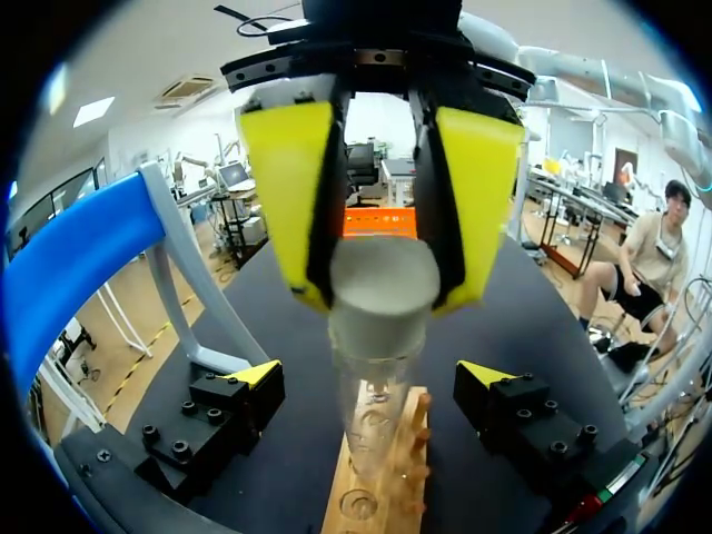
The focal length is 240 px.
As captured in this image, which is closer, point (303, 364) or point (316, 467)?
point (316, 467)

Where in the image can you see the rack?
(378,490)

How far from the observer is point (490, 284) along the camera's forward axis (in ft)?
1.33

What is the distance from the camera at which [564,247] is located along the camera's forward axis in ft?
7.20

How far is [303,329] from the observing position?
33.6 centimetres

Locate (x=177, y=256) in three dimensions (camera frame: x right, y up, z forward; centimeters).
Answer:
(-16.4, 1.9, 15.5)

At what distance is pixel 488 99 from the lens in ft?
0.23

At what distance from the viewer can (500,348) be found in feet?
0.92

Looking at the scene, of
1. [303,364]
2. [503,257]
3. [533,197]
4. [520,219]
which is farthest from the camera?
[533,197]

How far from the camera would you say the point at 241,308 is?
1.243 ft

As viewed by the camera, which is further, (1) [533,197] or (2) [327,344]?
(1) [533,197]

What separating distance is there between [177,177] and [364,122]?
150.70 inches

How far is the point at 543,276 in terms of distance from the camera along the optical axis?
1.359 feet

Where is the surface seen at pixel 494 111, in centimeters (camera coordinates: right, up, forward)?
(5.2, 6.8, 6.9)

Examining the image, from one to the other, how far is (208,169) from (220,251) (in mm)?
1011

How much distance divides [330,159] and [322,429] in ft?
0.80

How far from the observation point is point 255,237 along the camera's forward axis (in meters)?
2.32

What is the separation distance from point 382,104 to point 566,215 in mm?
4160
